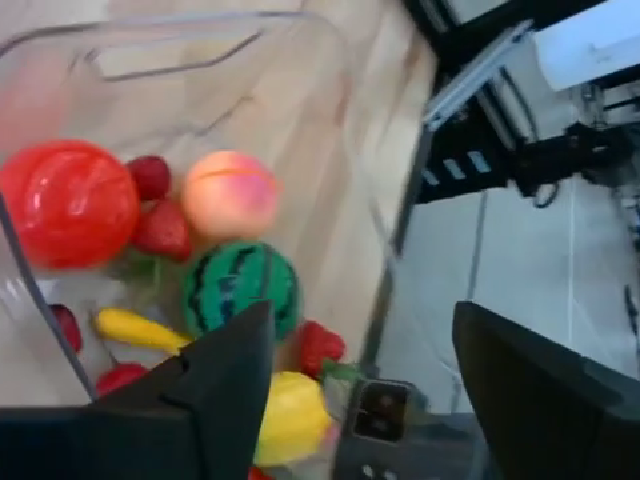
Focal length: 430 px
If we keep only the pixel columns to the left of the red berry at pixel (63, 314)'s center, is the red strawberry at pixel (160, 235)'s center kept? Answer: no
Which way should a virtual pan shift the view, left or right, so that the red strawberry at pixel (160, 235) drifts toward the centre? Answer: left
Which direction, right or left, do you sweep the red berry at pixel (63, 314) to get it farther from the gripper, as the camera sees it? Answer: left
